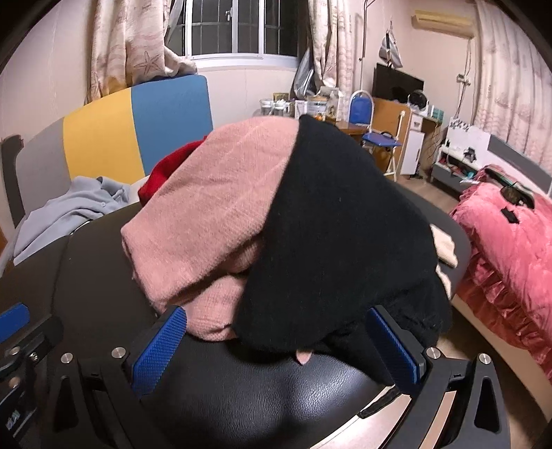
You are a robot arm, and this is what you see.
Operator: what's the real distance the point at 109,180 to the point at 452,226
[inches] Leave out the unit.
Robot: 47.5
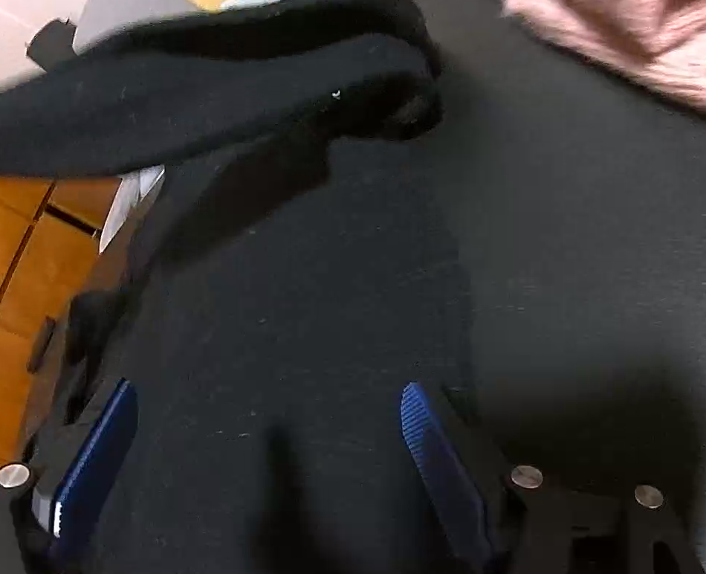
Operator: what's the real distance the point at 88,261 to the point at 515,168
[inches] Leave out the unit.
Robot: 57.9
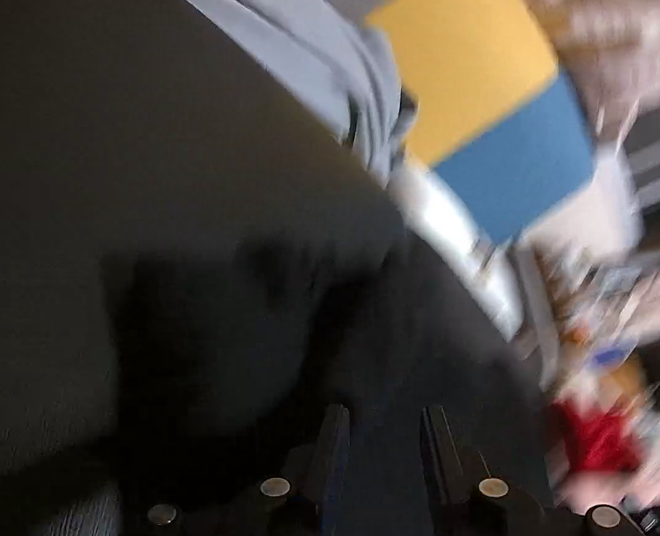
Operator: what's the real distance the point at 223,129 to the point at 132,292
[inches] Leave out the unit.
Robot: 5.1
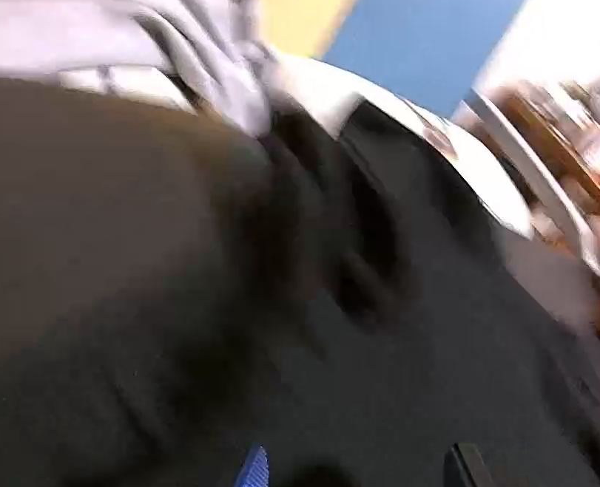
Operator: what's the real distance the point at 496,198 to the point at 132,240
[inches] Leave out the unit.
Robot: 26.4
